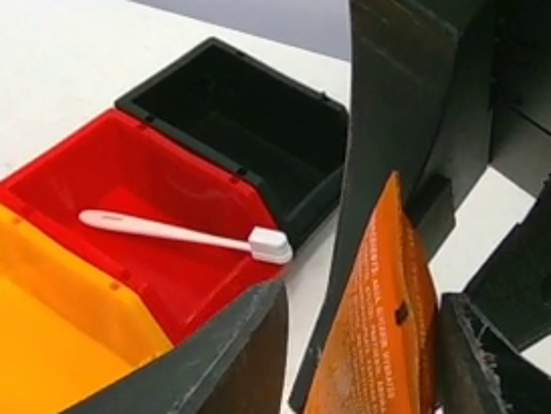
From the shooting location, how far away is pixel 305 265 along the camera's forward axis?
2.114 ft

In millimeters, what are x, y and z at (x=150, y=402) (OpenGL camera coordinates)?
(-14, -22, -91)

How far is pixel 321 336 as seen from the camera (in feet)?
0.56

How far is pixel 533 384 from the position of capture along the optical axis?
9.2 centimetres

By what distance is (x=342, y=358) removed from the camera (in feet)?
0.46

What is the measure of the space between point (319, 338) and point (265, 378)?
4.1 centimetres

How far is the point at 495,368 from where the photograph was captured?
0.320 ft

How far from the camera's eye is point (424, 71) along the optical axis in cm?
12.0

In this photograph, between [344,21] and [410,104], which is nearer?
[410,104]

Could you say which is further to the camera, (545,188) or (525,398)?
(545,188)

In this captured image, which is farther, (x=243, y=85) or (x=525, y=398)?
(x=243, y=85)

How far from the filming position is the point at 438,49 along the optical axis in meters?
0.11

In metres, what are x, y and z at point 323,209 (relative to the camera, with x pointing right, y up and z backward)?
(0.040, -0.002, -0.634)

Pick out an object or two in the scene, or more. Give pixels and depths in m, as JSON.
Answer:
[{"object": "black bin", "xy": [239, 116], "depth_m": 0.727}, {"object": "red bin", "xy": [118, 176], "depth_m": 0.671}, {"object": "white toothbrush", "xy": [178, 233], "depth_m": 0.615}]

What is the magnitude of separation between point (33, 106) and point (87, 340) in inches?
10.31

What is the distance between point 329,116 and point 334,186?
2.32 inches

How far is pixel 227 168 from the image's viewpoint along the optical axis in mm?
599

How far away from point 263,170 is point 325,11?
0.761ft
